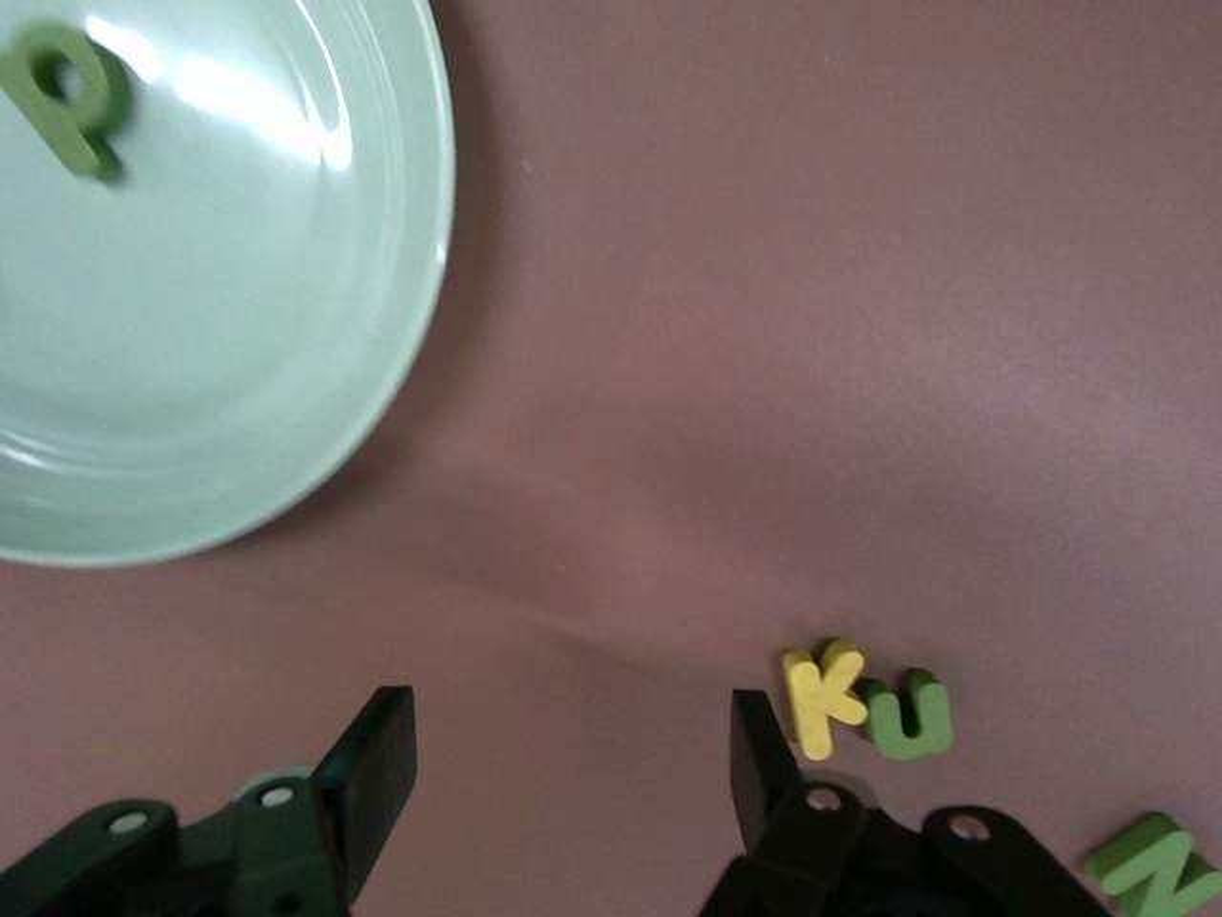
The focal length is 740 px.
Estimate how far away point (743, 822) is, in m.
0.14
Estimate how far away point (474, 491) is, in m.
0.21
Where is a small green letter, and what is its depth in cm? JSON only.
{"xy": [73, 115], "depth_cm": 17.8}
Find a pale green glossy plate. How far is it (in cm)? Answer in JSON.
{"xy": [214, 316], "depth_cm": 19.4}
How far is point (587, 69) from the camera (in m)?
0.19
